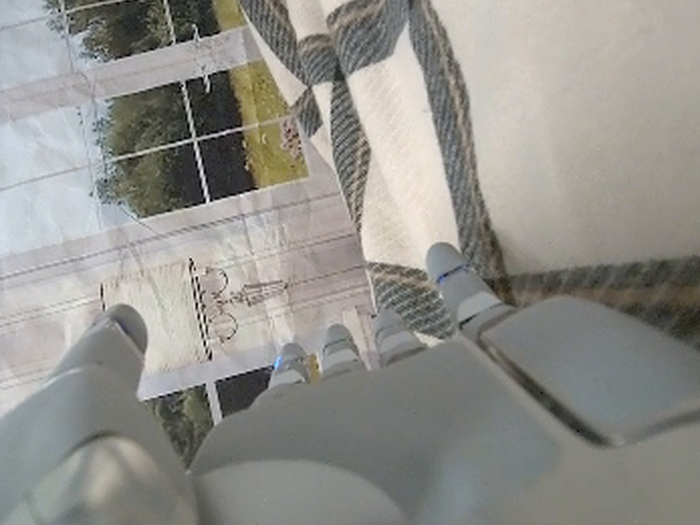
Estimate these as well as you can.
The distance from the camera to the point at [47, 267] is 18.5 inches.
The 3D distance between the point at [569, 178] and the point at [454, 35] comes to 3.2 inches.
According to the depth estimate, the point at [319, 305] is 20.5 inches from the camera.
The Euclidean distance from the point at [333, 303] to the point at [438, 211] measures 11.3 inches.
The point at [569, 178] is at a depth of 5.9 inches.
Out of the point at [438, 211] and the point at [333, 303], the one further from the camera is the point at [333, 303].
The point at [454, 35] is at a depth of 7.7 inches.
